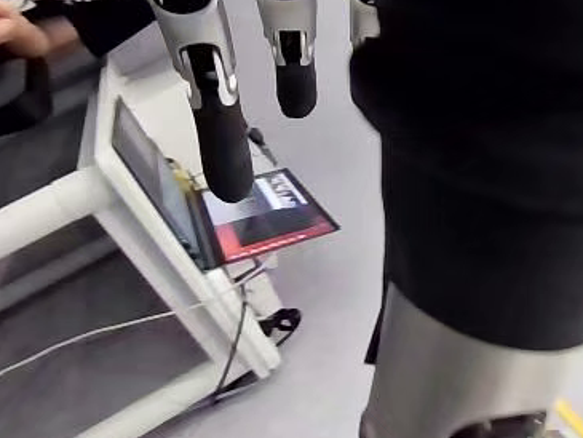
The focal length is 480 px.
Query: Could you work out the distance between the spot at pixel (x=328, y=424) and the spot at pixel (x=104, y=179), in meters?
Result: 0.473 meters
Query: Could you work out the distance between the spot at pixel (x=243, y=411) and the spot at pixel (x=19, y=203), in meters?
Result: 0.464 meters
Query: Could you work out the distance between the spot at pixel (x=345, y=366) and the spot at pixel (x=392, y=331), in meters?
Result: 0.783 meters
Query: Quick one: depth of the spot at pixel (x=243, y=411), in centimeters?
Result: 83.8 centimeters
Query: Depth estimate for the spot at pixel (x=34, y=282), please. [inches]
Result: 53.9 inches
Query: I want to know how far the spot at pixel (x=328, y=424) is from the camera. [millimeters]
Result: 750 millimeters
